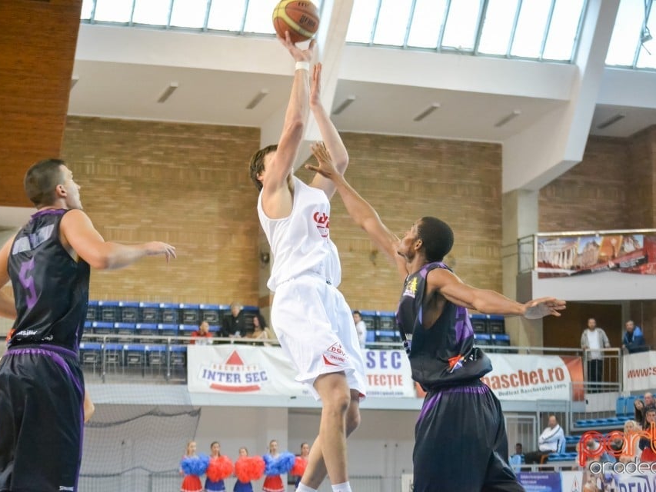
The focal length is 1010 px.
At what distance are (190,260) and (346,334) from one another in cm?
2261

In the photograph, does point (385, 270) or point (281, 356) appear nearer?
point (281, 356)

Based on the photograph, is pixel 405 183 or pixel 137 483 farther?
pixel 405 183

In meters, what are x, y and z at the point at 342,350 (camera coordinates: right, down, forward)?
(0.10, 0.69, 6.57)

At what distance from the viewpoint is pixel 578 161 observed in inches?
1095

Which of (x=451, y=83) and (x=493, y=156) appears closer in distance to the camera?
(x=451, y=83)

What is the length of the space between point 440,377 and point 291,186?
1734mm

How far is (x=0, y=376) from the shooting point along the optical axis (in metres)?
5.69

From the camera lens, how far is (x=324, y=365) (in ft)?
21.2

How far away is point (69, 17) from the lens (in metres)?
19.1

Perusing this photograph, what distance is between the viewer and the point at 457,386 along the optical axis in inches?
246

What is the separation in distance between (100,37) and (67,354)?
65.0ft

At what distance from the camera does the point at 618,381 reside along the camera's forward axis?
26256 mm

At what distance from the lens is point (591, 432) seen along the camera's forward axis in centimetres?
2324

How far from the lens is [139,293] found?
2832 cm

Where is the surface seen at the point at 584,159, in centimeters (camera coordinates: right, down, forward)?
(806, -271, 3147)

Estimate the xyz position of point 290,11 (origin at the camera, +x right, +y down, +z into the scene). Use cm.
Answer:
(-29, -179, 765)

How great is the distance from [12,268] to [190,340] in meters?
19.0

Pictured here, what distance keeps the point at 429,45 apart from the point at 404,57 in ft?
3.77

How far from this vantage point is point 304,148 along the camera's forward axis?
26741 mm

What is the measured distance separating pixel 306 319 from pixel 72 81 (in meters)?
20.8
